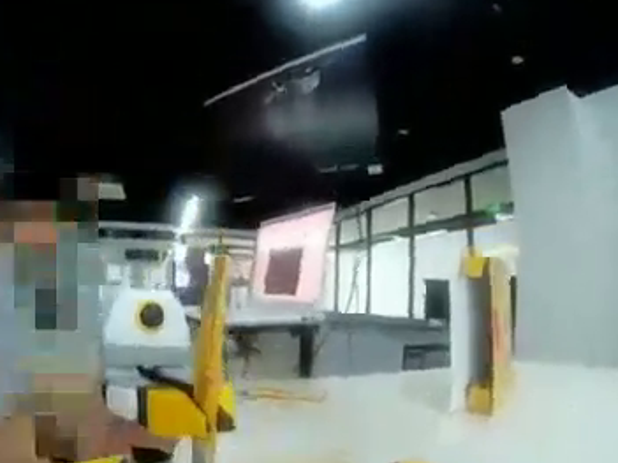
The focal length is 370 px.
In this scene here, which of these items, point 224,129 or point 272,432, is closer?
point 272,432

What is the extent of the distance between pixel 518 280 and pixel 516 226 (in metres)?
0.441

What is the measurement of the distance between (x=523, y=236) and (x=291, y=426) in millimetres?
2878

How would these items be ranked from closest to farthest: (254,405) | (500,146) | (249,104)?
(254,405)
(249,104)
(500,146)

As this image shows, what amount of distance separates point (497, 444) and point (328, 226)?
23.44 inches

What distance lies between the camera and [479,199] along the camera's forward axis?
144.44 inches

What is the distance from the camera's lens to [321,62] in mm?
867

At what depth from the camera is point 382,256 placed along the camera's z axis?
4.837 metres

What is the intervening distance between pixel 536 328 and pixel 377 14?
100.33 inches

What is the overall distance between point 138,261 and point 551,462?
4770mm

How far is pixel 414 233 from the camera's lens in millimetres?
4452

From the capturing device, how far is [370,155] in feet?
2.524

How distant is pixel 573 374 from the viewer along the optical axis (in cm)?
72.6

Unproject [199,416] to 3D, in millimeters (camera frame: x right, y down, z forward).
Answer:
(-59, 101, 180)

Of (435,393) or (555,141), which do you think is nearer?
(435,393)

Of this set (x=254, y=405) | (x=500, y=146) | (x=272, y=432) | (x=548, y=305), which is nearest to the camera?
(x=272, y=432)

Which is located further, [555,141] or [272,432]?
[555,141]

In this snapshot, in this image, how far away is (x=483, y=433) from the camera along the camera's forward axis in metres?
0.388

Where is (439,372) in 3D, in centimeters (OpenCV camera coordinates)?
(32.2, 32.5, 81.0)

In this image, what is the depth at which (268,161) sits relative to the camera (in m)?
0.936

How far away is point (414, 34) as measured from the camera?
2.330 metres

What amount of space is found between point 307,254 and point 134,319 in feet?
2.054

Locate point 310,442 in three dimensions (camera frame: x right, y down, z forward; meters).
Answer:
(0.007, 0.242, 0.379)
